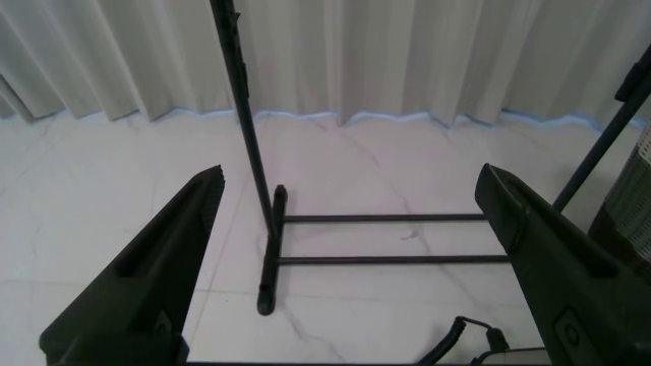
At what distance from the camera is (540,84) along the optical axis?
122.4cm

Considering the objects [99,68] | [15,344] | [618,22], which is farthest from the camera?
[99,68]

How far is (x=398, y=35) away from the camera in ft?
3.768

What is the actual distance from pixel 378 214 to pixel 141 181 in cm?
80.1

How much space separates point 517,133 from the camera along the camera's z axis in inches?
50.31

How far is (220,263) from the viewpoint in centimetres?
88.6

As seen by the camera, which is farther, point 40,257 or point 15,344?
point 40,257

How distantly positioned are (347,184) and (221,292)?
507 millimetres

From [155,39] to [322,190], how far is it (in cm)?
85.9

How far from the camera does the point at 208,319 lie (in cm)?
77.8

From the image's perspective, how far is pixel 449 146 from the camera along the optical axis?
122.6cm

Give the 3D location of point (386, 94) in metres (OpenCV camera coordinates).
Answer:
(0.245, -0.353, 1.309)

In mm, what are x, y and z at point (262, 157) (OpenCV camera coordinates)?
(-221, -94, 1199)

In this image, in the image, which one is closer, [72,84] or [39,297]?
[39,297]

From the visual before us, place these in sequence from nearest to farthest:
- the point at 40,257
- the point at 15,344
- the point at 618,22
the point at 15,344 < the point at 40,257 < the point at 618,22

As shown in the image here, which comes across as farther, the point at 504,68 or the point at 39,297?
the point at 504,68

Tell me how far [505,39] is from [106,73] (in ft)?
4.813

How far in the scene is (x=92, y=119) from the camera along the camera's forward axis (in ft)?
4.523

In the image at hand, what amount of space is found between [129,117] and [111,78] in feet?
0.548

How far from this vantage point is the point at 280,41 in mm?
1202

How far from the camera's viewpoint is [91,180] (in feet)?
3.681

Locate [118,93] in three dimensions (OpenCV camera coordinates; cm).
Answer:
(-83.3, -36.5, 132.7)

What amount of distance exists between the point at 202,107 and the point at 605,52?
4.963ft
